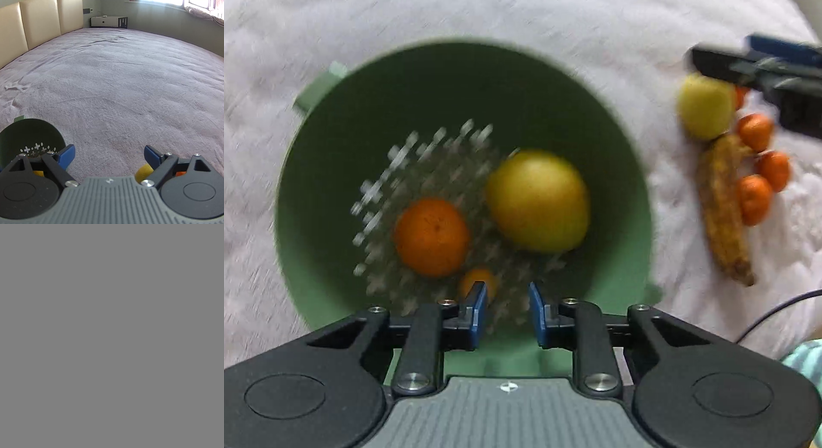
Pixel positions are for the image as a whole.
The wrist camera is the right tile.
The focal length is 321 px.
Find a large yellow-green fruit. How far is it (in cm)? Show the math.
Location: (537, 200)
Endpoints: (537, 150), (537, 252)
Apparent span = 252 - 150 = 102 px
Real span ≈ 6.3 cm
Distance = focal length * real span / apparent span = 321 * 6.3 / 102 = 19.8 cm
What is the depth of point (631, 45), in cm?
27.4
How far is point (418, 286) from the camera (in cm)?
19.6
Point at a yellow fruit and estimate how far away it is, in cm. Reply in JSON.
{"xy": [707, 107], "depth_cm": 23.9}
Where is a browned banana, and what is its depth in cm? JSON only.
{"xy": [723, 209], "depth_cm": 23.5}
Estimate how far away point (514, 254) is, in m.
0.216
